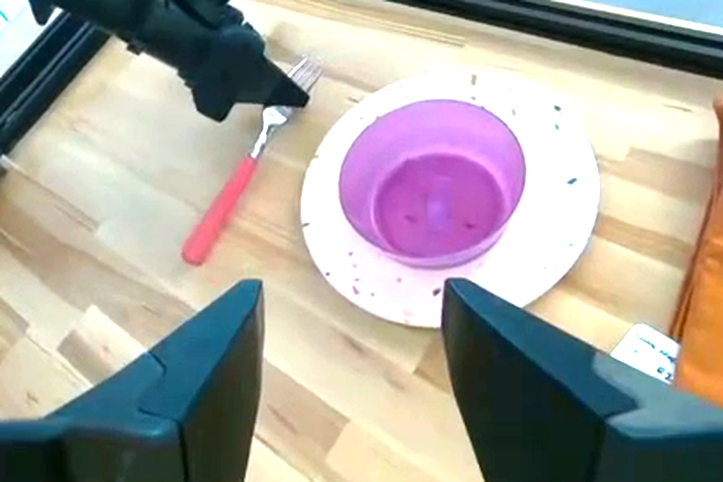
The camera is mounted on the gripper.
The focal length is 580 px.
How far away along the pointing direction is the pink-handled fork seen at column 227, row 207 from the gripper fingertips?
358 millimeters
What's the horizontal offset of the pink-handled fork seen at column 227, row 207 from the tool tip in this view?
left 75 millimeters
